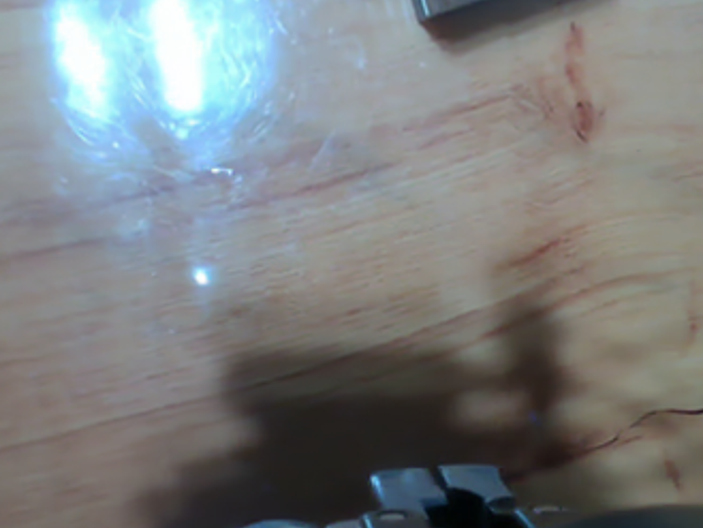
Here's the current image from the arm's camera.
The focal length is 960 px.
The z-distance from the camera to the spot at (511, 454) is 17in.
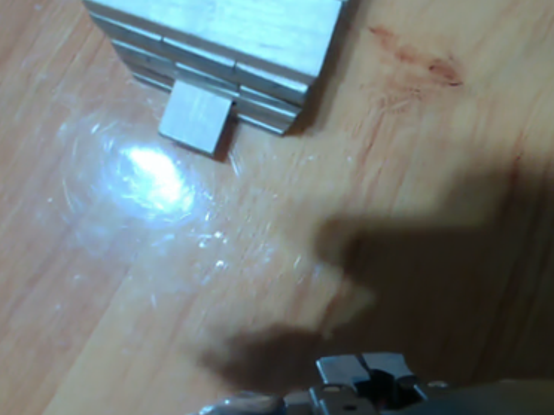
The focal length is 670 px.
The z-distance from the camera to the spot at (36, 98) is 12in.
